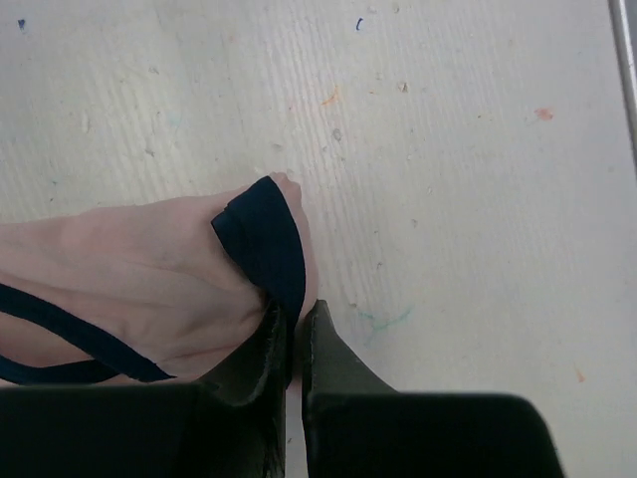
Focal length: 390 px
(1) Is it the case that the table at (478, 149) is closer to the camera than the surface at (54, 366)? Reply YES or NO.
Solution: NO.
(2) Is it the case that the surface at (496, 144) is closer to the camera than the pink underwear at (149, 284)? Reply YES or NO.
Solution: NO.
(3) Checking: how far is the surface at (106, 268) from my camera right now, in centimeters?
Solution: 13.6
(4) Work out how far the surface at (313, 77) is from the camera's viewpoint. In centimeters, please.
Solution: 15.5
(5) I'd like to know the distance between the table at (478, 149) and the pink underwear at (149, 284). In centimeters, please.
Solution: 14.8
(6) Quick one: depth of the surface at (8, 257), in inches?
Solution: 5.1
